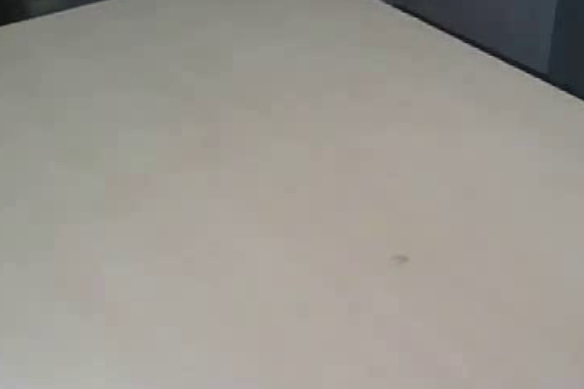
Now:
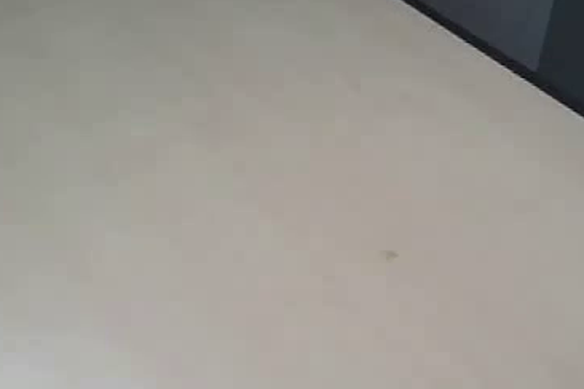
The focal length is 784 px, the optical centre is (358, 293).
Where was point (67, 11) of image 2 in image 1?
[66, 51]
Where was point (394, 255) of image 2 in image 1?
[402, 261]
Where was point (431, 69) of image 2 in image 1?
[431, 73]
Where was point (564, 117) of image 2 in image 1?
[571, 107]
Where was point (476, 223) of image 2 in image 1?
[485, 222]
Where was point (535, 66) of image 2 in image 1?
[544, 69]
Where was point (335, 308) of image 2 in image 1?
[344, 319]
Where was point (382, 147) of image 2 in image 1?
[384, 154]
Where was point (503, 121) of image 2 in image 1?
[508, 118]
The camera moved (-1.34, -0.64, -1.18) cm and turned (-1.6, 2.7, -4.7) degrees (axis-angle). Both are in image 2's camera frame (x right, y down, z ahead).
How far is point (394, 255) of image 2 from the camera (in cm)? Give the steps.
Match in image 1: (402, 261)
Lens distortion: small
Without the rotation = (402, 261) rotated by (1.6, -2.7, 4.7) degrees = (368, 241)
Shift in x = 368 - 394 = -26 px
Pixels from centre = 368 - 358 = 10 px
Depth = (focal length × move right - pixels from centre × move ahead) / shift = (784 × (-1.34) - 10 × (-1.18)) / (-26) = (-1050.56 - (-11.8)) / (-26) = -1038.76 / (-26) = 40.0 cm
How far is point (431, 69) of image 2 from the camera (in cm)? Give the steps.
Match in image 1: (431, 73)
Lens distortion: small
Without the rotation = (431, 73) rotated by (1.6, -2.7, 4.7) degrees = (413, 55)
Shift in x = 413 - 431 = -18 px
Pixels from centre = 413 - 358 = 55 px
Depth = (focal length × move right - pixels from centre × move ahead) / shift = (784 × (-1.34) - 55 × (-1.18)) / (-18) = (-1050.56 - (-64.9)) / (-18) = -985.66 / (-18) = 54.8 cm
